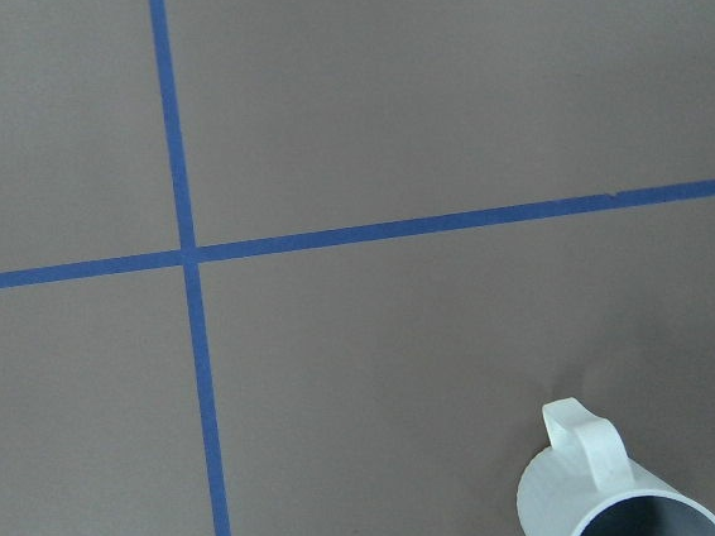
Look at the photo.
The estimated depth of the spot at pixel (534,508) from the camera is 334 mm.
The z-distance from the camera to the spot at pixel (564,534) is 291 mm.
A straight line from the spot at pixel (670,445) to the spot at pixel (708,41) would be 252 mm long.
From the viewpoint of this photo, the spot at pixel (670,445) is 367 mm away.
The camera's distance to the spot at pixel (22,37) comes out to 382 mm.
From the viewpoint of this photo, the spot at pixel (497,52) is 372 mm away.
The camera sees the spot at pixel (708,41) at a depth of 367 mm.
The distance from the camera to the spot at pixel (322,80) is 375 mm.
